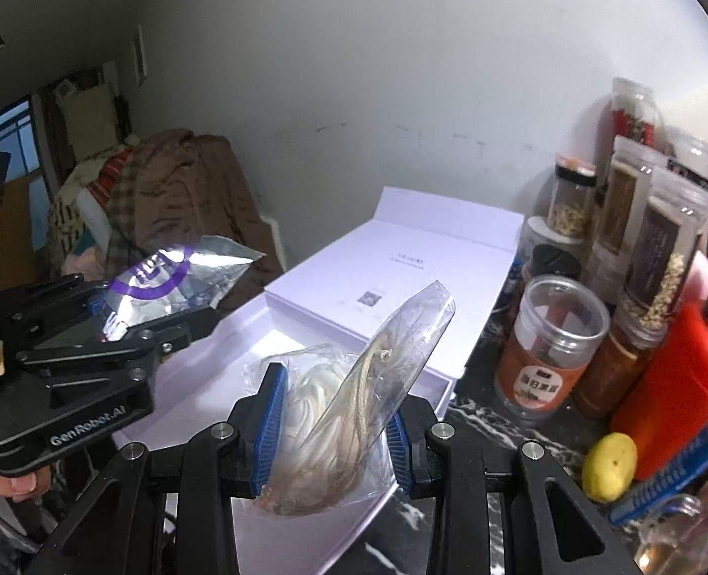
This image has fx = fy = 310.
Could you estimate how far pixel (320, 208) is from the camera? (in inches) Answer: 27.5
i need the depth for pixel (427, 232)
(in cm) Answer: 41.8
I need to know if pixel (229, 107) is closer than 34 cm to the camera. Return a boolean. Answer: False
